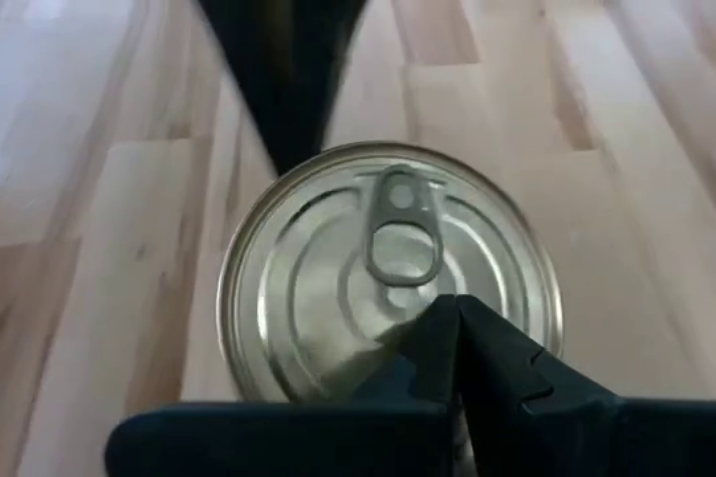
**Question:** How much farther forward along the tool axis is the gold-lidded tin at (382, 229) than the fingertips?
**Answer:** Looks like 0.016 m.

